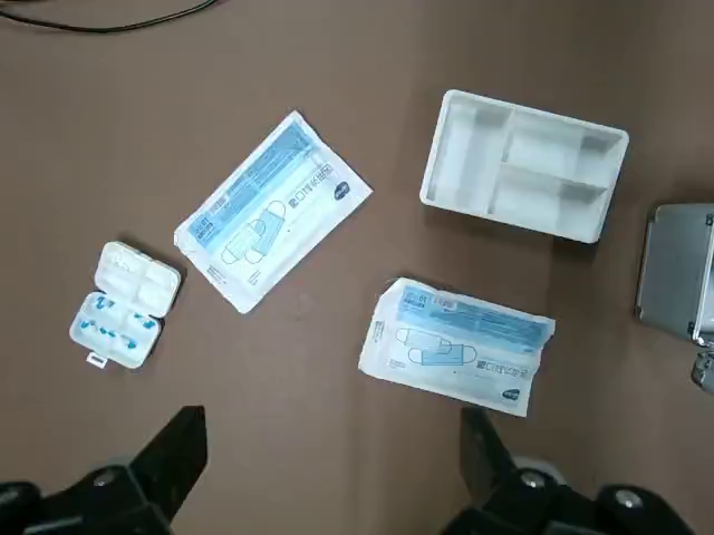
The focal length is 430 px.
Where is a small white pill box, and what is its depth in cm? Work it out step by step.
Position in the image: (115, 323)
Edges: (88, 295), (161, 326)
Apparent size = sqrt((161 - 88)^2 + (326 - 295)^2) = 79 px
True size: about 10.9 cm
Distance from the camera = focal length * true size / apparent size = 430 * 10.9 / 79 = 59.3 cm
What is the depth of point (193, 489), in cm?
64.1
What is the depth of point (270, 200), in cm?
57.8
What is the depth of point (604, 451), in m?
0.62
